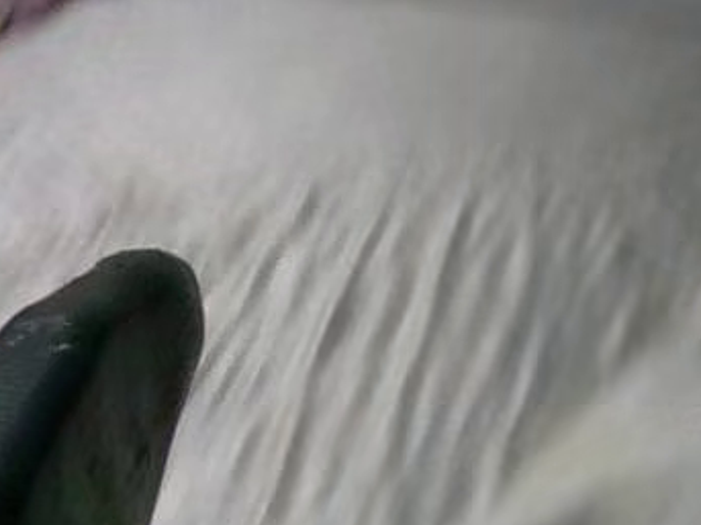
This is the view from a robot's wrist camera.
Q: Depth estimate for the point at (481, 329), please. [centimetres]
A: The camera is 61 centimetres from the point at (481, 329).
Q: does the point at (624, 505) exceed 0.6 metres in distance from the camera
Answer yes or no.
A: No.
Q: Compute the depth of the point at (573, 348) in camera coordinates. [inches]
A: Around 23 inches.
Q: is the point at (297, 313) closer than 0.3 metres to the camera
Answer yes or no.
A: No.
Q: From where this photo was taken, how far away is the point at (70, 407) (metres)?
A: Close to 0.07 metres.
